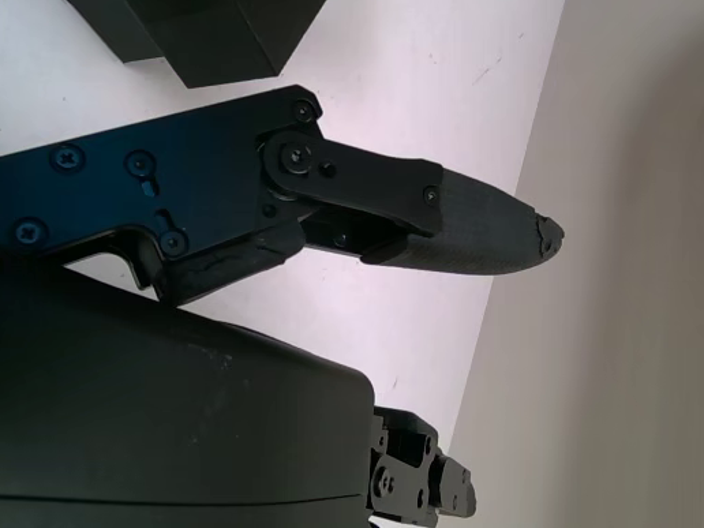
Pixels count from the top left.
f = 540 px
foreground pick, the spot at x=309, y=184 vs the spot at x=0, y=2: the spot at x=309, y=184
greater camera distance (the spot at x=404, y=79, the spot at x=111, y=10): the spot at x=404, y=79
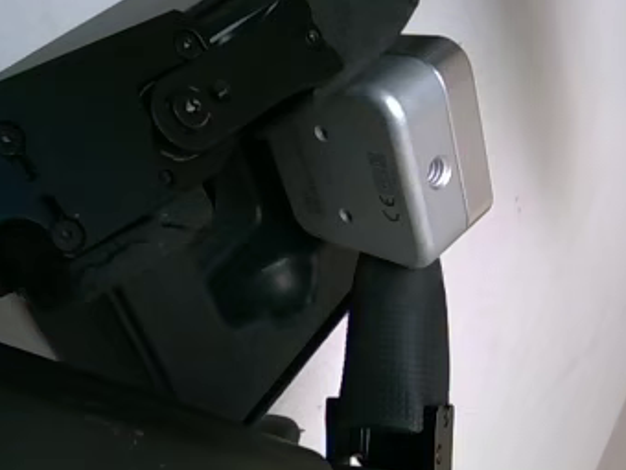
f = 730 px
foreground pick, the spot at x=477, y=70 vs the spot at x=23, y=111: the spot at x=23, y=111
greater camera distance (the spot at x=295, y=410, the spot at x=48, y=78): the spot at x=295, y=410
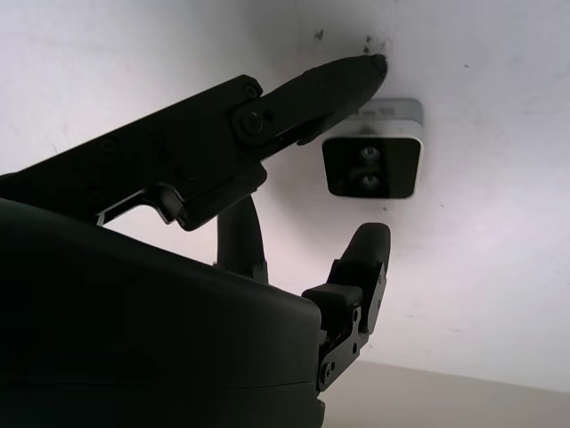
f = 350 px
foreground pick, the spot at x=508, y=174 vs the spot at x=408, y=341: the spot at x=508, y=174
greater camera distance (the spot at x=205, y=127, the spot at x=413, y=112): the spot at x=413, y=112
